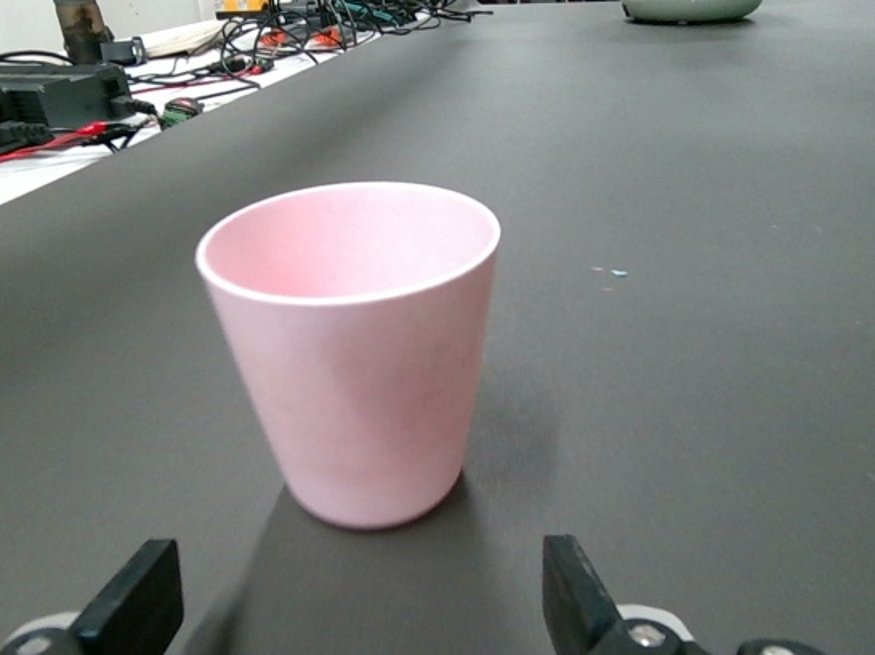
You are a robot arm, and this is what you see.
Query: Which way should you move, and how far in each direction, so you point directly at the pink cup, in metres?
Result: 0.005 to the left, 0.055 up
